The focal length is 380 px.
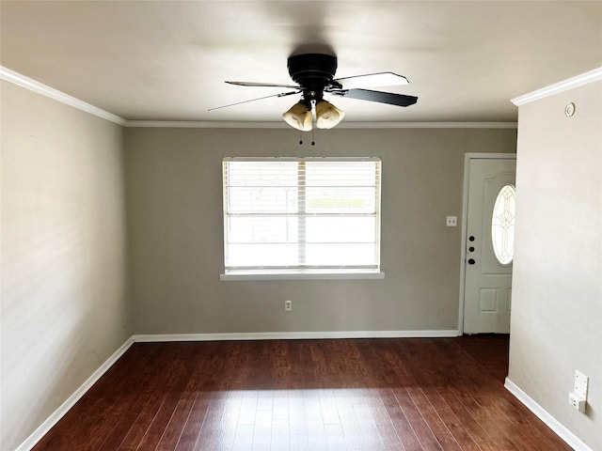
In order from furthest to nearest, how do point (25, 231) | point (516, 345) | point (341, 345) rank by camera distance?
point (341, 345), point (516, 345), point (25, 231)

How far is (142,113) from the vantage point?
345 cm

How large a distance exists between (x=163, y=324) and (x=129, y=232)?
1045 millimetres

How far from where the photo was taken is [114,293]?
3678 millimetres

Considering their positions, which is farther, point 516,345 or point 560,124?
point 516,345

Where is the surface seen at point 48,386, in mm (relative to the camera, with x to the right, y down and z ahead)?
(-1724, 1101, 2600)

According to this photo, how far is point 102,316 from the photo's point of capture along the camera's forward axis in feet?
11.2

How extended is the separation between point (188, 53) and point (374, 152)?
251 cm

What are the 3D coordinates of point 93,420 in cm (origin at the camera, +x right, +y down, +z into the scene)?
(-147, 138, 269)

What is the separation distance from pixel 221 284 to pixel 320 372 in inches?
55.1

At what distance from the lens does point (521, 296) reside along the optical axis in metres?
2.95

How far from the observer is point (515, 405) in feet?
9.48

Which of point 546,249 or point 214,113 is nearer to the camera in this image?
point 546,249

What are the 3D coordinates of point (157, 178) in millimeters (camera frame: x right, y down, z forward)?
(-1487, -483, 3947)

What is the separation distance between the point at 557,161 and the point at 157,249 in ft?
11.8

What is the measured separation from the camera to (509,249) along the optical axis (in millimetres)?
4121

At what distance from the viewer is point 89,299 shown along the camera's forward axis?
321cm

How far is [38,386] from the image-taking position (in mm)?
2492

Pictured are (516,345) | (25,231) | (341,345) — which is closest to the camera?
(25,231)

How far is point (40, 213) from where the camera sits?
2539 mm

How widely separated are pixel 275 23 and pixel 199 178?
261cm

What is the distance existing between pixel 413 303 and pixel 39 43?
12.5 feet
